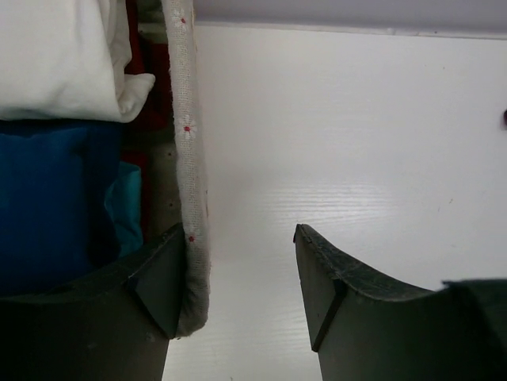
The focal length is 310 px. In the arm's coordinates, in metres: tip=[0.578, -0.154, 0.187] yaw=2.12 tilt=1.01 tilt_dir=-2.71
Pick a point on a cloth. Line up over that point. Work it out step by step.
Cloth: pixel (64, 67)
Spot straight below the gripper: (221, 229)
Error right in the picture ≈ -0.089 m
Error up in the picture ≈ 0.082 m
Picture right, in the arm's axes = (cos(yaw), sin(yaw)) = (cos(2.12), sin(2.12)) = (-0.522, 0.853)
Picture up, in the arm's axes = (-sin(yaw), cos(yaw)) = (-0.853, -0.522)
Move = error right × picture right + error up × picture up = -0.089 × (-0.522, 0.853) + 0.082 × (-0.853, -0.522) = (-0.023, -0.119) m
Target = tip + move = (0.578, -0.154) + (-0.023, -0.119) = (0.555, -0.273) m
Length of the move = √((-0.023)² + (-0.119)²) = 0.121 m
Lined up before the move (within 0.02 m)? 0.121 ≥ 0.02, so no
